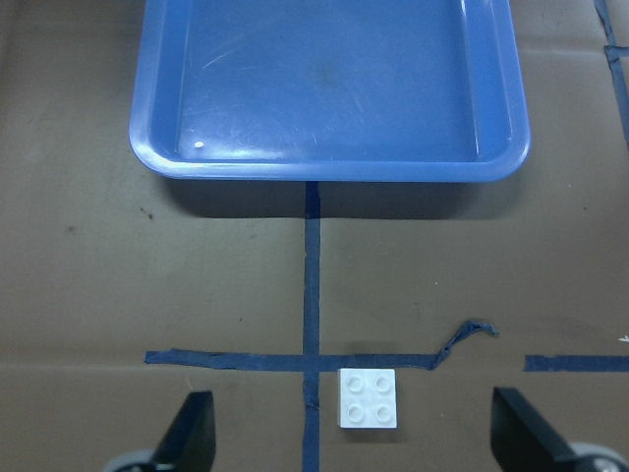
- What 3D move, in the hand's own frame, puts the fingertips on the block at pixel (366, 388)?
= right by 0.6 inches, down by 1.5 inches, forward by 3.9 inches
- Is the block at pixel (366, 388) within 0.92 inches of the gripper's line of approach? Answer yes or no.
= no
